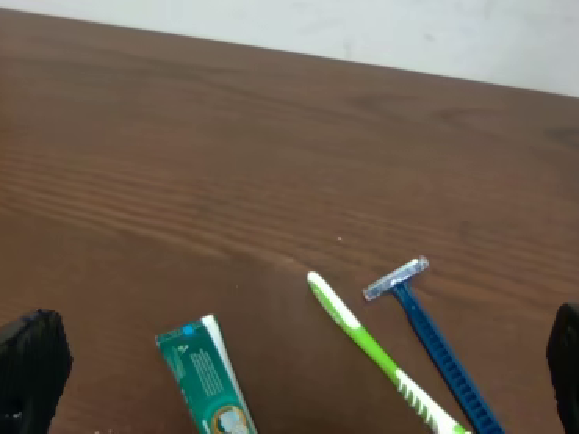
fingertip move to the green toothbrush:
Right by 6 cm; down by 15 cm; forward by 9 cm
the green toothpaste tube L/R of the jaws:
Left
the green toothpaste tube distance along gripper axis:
12 cm
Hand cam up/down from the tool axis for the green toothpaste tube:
Down
